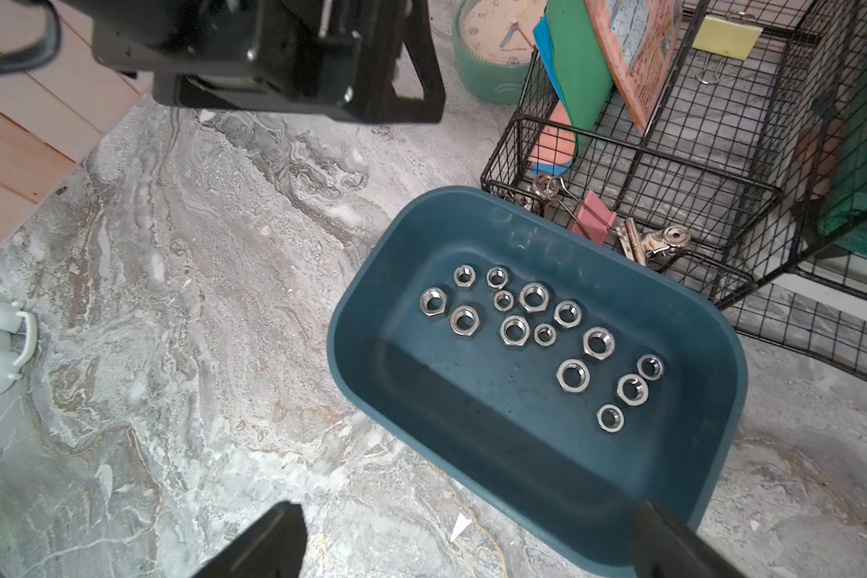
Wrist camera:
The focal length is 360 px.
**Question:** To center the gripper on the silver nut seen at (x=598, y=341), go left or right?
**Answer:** right

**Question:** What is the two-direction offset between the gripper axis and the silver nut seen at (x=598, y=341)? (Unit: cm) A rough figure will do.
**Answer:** right by 10 and down by 6

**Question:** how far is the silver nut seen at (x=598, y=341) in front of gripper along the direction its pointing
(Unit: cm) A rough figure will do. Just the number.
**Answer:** 18

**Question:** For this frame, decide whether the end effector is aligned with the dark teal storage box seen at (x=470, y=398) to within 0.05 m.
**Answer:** No.

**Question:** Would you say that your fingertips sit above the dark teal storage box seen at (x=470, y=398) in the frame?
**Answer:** No.

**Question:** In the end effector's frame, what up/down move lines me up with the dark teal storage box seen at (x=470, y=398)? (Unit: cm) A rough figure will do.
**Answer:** down by 9

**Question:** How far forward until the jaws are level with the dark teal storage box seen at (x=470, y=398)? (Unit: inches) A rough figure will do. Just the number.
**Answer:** 6

